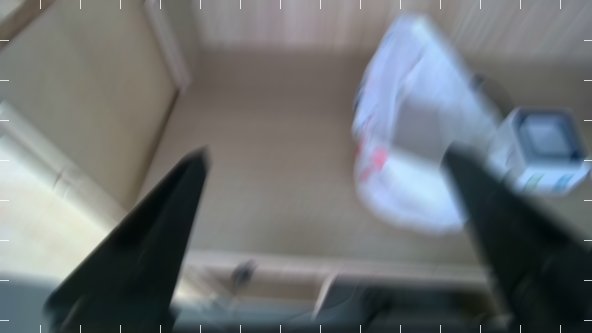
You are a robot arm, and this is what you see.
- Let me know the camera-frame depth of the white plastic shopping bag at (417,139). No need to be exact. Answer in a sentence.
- The white plastic shopping bag at (417,139) sits 21 inches from the camera.
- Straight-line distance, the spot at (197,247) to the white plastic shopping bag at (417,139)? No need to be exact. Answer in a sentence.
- The Euclidean distance from the spot at (197,247) to the white plastic shopping bag at (417,139) measures 15 inches.
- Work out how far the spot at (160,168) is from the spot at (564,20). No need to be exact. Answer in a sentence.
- The real-world distance between the spot at (160,168) and the spot at (564,20) is approximately 31 inches.
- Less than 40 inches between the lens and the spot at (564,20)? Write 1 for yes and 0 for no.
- 1
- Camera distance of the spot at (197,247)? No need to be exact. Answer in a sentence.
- The depth of the spot at (197,247) is 16 inches.
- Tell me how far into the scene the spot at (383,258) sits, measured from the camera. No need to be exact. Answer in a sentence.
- The estimated depth of the spot at (383,258) from the camera is 16 inches.
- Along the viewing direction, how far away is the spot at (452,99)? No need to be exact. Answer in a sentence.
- The camera is separated from the spot at (452,99) by 21 inches.
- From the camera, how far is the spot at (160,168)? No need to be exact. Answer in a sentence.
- The spot at (160,168) sits 19 inches from the camera.
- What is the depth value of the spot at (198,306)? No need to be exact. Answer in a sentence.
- The spot at (198,306) appears at a camera distance of 40 inches.
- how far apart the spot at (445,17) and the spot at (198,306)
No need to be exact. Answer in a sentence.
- A string stretched from the spot at (445,17) to the spot at (198,306) would measure 41 inches.
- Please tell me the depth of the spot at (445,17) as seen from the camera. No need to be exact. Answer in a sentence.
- Looking through the camera, the spot at (445,17) is about 23 inches away.
